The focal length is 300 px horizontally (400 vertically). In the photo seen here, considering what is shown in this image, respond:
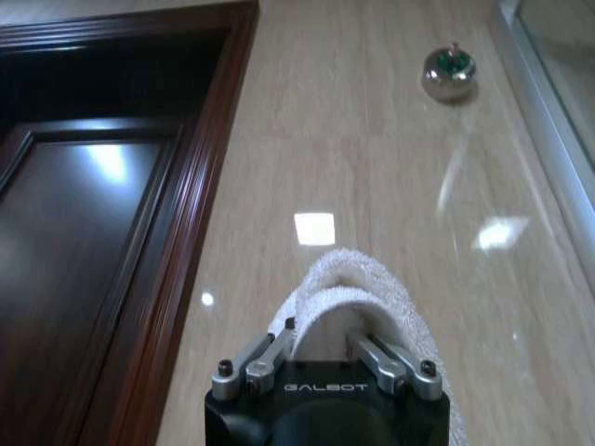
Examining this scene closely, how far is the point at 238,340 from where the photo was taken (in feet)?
1.073
